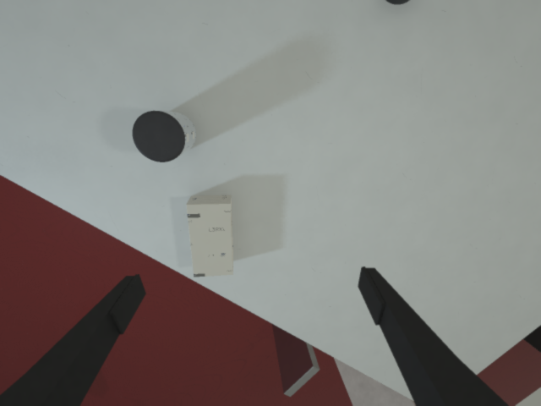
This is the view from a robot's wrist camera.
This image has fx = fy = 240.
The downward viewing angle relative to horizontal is 69 degrees.
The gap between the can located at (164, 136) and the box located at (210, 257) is 9 cm.
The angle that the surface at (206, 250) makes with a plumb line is 90 degrees.
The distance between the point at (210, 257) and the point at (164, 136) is 25 cm.
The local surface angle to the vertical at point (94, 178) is 90 degrees.
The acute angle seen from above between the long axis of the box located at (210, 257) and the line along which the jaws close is 87 degrees.
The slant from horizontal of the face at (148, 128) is 0 degrees.
